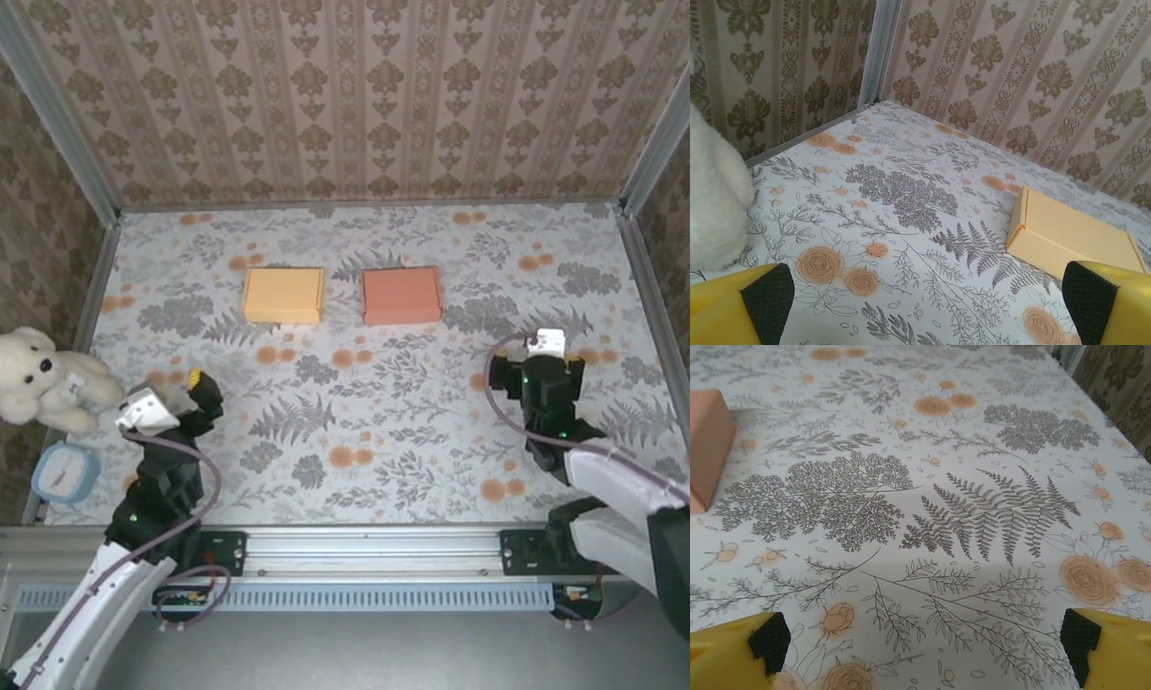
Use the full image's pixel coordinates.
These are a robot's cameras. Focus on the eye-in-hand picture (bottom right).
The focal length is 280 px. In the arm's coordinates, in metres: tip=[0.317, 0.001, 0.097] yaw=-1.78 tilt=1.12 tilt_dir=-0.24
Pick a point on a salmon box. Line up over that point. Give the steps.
Salmon box: at (708, 439)
Going straight down, the gripper lands at: (916, 673)
Gap right in the picture ≈ -0.166 m
Gap up in the picture ≈ 0.158 m
Picture right, in the arm's axes = (cos(yaw), sin(yaw)) = (cos(-1.78), sin(-1.78)) = (-0.208, -0.978)
Picture up, in the arm's axes = (-sin(yaw), cos(yaw)) = (0.978, -0.208)
Move = gap right × picture right + gap up × picture up = -0.166 × (-0.208, -0.978) + 0.158 × (0.978, -0.208) = (0.189, 0.129) m
New position = tip + move = (0.317, 0.001) + (0.189, 0.129) = (0.506, 0.130) m
Distance to move = √(0.189² + 0.129²) = 0.229 m
Lined up before moving (within 0.02 m)? 0.229 ≥ 0.02, so no
